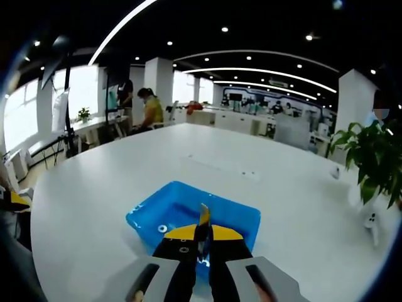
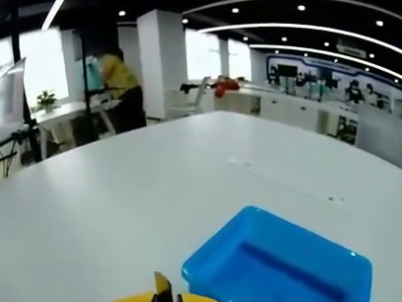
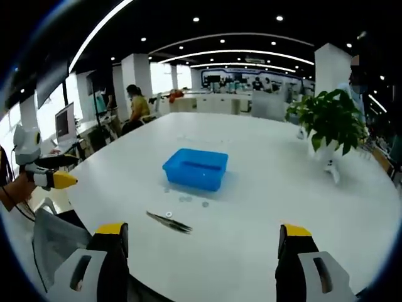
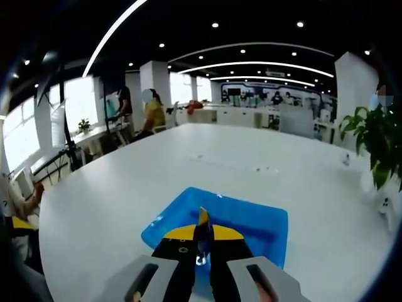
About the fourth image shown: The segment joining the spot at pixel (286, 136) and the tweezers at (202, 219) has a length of 79.4 cm.
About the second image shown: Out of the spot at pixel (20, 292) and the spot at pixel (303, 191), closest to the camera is the spot at pixel (20, 292).
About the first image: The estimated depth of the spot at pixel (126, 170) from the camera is 36.5 cm.
